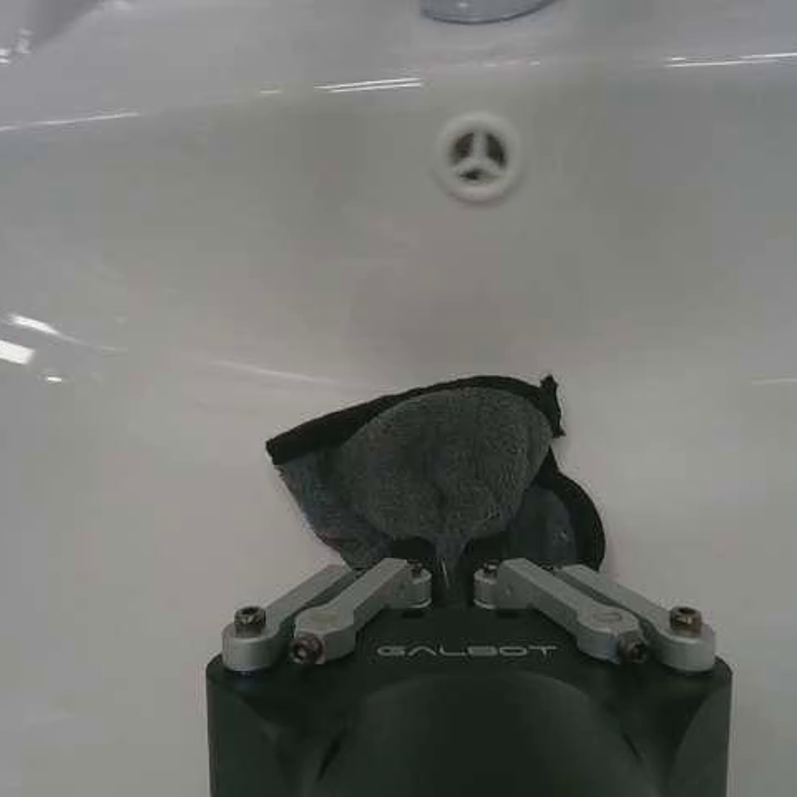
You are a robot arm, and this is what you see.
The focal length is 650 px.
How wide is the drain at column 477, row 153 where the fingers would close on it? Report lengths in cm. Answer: I'd estimate 2.7 centimetres.
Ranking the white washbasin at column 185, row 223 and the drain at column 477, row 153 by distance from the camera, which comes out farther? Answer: The white washbasin is further.
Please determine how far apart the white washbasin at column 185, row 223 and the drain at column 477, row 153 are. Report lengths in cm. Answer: I'd say 10.9 centimetres.
